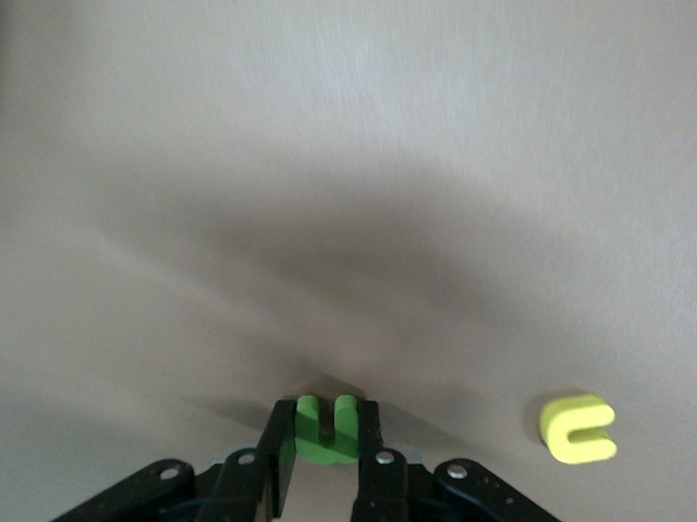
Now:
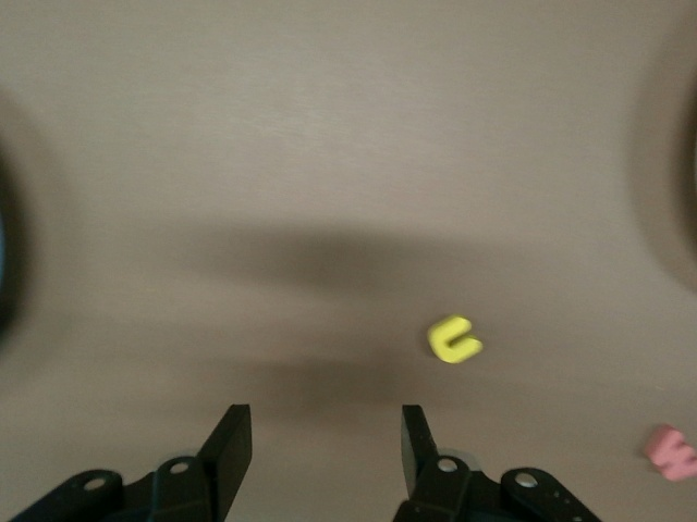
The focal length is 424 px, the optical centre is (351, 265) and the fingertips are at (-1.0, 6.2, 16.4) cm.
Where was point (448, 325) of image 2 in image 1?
[580, 409]
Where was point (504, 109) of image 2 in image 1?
out of view
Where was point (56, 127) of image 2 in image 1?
out of view
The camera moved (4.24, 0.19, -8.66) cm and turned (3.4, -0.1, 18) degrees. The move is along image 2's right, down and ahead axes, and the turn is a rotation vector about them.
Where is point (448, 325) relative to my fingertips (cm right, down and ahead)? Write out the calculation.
Match in image 1: (580, 409)
Lens distortion: small
Corrected for the turn = (580, 409) rotated by (-3.4, 0.1, -18) degrees = (623, 357)
Disparity in x = 623 - 448 = 175 px
Pixels from centre = 623 - 351 = 272 px
Depth = (focal length × move right - pixels from centre × move ahead) / disparity = (424 × 4.24 - 272 × (-8.66)) / 175 = (1797.76 - (-2355.52)) / 175 = 4153.28 / 175 = 23.7 cm
Right of the camera = (x - centre x) × depth / focal length = (448 - 351) × 23.7 / 424 = 5.4 cm
Down from the camera = (y - centre y) × depth / focal length = (325 - 265) × 23.7 / 424 = 3.4 cm
Offset = (right, down, depth) - fingertips = (5.4, 3.4, 23.7) - (-1.0, 6.2, 16.4) = (6.4, -2.8, 7.3) cm
If I closed now, would that point be between the fingertips? no
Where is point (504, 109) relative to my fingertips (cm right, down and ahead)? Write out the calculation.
Match in image 1: out of view, so can't triangulate
Depth ≈ 22.3 cm
Right of the camera = (x - centre x) × depth / focal length = (504 - 351) × 22.3 / 424 = 8.0 cm
Down from the camera = (y - centre y) × depth / focal length = (109 - 265) × 22.3 / 424 = -8.2 cm
Offset = (right, down, depth) - fingertips = (8.0, -8.2, 22.3) - (-1.0, 6.2, 16.4) = (9.0, -14.4, 5.9) cm
If I closed now, would that point be between the fingertips? no
